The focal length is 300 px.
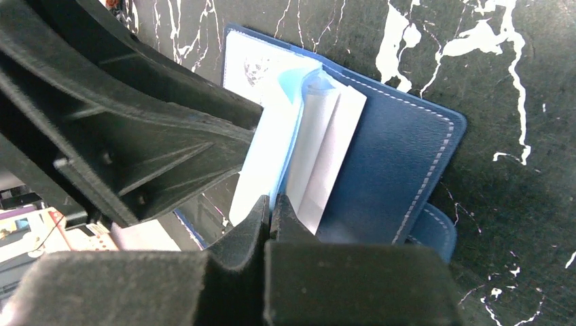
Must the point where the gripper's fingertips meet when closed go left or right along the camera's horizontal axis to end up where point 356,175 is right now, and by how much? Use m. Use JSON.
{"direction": "right", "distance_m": 0.043}

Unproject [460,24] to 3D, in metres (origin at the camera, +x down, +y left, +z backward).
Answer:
(-0.052, -0.063, -0.108)

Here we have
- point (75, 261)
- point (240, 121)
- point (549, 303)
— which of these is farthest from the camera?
point (240, 121)

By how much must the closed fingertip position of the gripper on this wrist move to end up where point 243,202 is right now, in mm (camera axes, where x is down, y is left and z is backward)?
(2, 16, -5)

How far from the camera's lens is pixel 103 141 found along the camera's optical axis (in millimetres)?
128

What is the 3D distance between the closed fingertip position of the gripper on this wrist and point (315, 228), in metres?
0.043

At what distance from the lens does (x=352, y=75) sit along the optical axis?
0.142m

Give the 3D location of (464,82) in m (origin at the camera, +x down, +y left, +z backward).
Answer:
(-0.032, -0.067, -0.111)

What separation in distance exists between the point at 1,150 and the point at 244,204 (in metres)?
0.097

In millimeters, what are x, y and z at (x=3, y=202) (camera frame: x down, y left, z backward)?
(37, 291, -297)

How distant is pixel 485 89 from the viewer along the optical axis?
0.107 meters

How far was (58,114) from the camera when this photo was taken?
0.106 metres

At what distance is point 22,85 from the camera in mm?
93

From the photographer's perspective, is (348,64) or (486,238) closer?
(486,238)

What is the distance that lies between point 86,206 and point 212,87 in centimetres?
8.5

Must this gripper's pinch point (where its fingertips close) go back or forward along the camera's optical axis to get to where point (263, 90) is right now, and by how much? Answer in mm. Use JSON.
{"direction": "forward", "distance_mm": 32}

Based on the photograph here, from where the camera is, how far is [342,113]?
0.480 ft

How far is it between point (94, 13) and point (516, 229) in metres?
0.195

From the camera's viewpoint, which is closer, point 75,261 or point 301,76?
point 75,261

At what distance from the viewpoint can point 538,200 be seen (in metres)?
0.104

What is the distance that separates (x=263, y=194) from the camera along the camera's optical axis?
14.2 cm

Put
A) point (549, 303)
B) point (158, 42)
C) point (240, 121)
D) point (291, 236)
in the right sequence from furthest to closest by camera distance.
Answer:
point (158, 42) → point (240, 121) → point (549, 303) → point (291, 236)

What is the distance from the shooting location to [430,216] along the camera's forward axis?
0.132m

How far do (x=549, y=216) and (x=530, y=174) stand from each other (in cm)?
1.6

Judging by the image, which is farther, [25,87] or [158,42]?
[158,42]

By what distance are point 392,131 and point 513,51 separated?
0.169 ft
